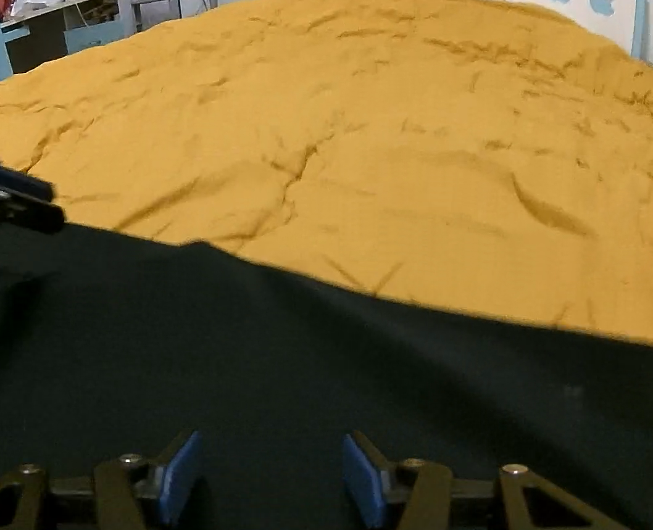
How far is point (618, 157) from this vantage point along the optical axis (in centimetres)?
53.6

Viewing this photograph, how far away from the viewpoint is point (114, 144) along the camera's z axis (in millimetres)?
461

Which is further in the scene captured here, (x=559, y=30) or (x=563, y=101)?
(x=559, y=30)

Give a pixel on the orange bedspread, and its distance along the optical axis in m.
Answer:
[403,131], 0.488 m

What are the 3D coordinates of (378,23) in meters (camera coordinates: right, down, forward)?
(0.157, -0.675, 1.151)

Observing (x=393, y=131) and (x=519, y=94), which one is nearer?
(x=393, y=131)

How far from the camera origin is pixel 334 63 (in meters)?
0.846

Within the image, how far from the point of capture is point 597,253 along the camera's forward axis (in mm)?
299

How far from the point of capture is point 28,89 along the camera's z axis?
671mm

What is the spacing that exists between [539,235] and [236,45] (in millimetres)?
910

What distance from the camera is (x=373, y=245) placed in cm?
29.8

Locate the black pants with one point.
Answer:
(281,372)

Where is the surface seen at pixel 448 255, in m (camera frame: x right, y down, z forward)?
(0.078, -0.007, 0.287)

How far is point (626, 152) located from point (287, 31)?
87.5cm

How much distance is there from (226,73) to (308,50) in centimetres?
25.3

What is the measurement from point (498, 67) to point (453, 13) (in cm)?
36.8

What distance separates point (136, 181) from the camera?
38.5cm

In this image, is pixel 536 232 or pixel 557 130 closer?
pixel 536 232

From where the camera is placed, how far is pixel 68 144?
0.472 metres
